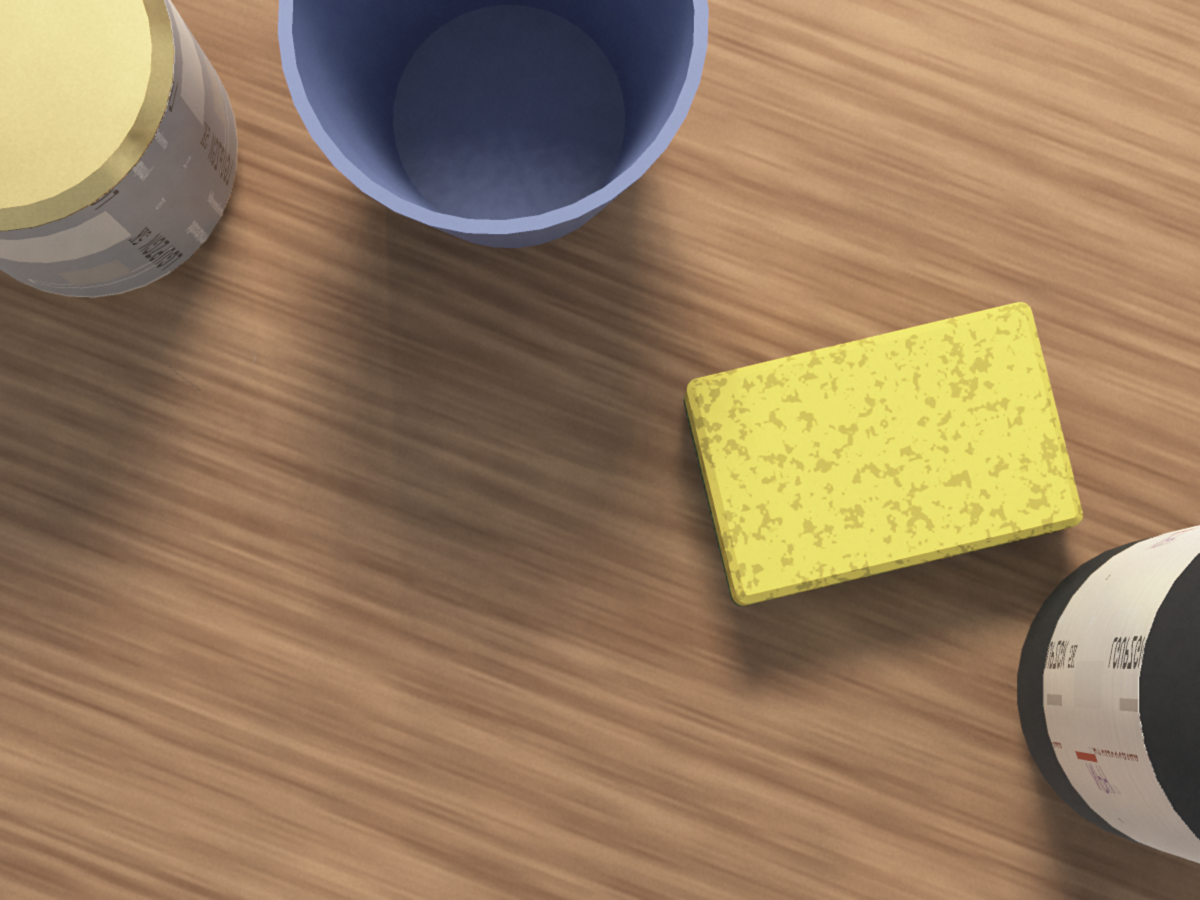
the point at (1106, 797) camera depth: 0.58 m
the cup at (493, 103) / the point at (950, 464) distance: 0.15 m
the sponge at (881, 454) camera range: 0.64 m
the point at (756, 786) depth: 0.66 m
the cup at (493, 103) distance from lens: 0.67 m
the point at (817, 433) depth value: 0.64 m
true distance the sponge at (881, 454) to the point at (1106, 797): 0.10 m
